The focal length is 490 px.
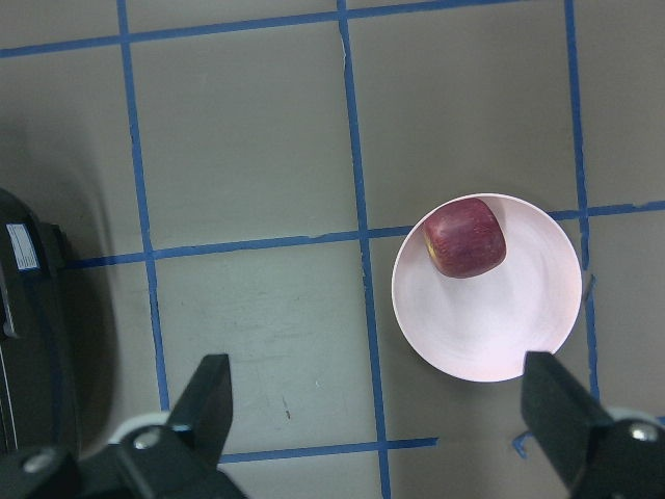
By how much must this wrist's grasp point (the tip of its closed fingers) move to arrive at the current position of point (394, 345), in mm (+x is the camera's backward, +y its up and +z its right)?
(-375, -69, 47)

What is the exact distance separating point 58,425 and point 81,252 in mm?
180

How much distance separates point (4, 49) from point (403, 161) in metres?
0.45

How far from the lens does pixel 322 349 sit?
0.54 metres

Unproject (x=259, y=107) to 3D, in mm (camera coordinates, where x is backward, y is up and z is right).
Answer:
(-523, 151, -88)

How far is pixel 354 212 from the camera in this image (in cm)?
52.7

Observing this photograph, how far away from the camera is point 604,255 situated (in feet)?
1.73

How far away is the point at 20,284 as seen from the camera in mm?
410

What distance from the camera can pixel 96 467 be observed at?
98 mm

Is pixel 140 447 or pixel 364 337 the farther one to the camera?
pixel 364 337

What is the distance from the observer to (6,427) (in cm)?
40.0

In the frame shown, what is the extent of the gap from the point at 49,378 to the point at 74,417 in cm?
5.4

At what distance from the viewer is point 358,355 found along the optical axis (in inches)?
21.07

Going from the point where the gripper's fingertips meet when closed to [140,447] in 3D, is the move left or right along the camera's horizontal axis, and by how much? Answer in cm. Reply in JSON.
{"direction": "left", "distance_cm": 5.1}

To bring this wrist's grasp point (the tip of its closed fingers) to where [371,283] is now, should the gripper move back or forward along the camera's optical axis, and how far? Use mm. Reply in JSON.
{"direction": "forward", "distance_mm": 372}

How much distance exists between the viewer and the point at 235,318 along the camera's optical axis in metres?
0.54

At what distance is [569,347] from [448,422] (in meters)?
0.16

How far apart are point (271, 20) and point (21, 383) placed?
425 millimetres

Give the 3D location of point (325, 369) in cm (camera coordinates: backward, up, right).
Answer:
(-53.6, -13.4, -1.7)

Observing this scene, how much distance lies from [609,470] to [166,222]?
0.51 metres

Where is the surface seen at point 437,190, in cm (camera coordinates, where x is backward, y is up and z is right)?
(-52.5, 6.2, 10.5)

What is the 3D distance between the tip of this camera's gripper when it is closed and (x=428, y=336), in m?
0.38

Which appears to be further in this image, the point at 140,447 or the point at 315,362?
the point at 315,362

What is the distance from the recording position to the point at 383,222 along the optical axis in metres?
0.53

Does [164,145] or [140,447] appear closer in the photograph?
[140,447]
